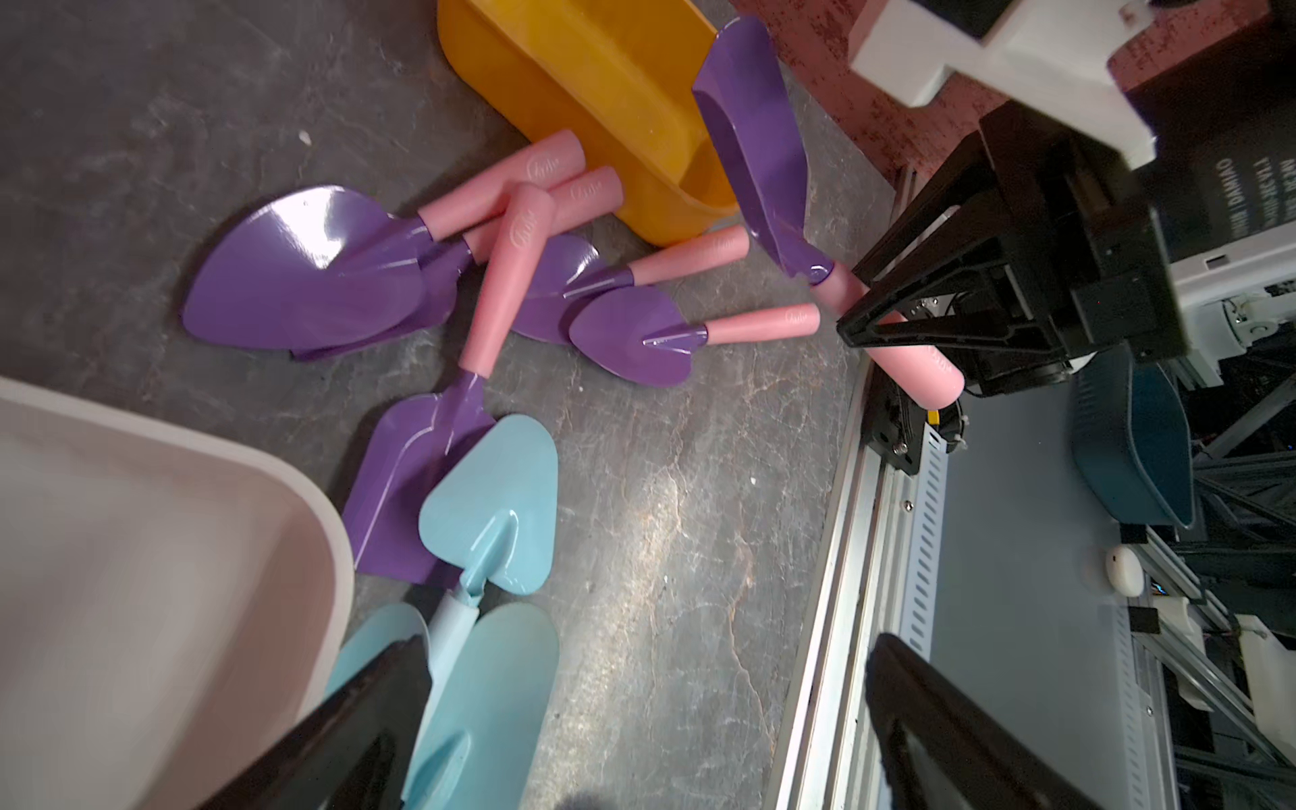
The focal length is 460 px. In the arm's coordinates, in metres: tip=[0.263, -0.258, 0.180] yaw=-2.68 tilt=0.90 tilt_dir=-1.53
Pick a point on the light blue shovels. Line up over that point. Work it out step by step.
Light blue shovels: pixel (492, 700)
Going straight down, the gripper lands at: (500, 607)
Error right in the picture ≈ 0.001 m
Error up in the picture ≈ -0.040 m
Picture right, in the arm's axes = (cos(yaw), sin(yaw)) = (cos(-2.68), sin(-2.68)) = (-0.895, -0.445)
Picture up, in the arm's axes = (-sin(yaw), cos(yaw)) = (0.445, -0.895)
Move = error right * picture right + error up * picture up = 0.001 * (-0.895, -0.445) + (-0.040) * (0.445, -0.895) = (-0.019, 0.035) m
Target = tip + move = (0.263, -0.258) + (-0.019, 0.035) = (0.244, -0.223) m
Length of the move = sqrt((-0.019)^2 + 0.035^2) = 0.040 m
Lined up before the move (within 0.02 m)? 0.040 >= 0.02, so no
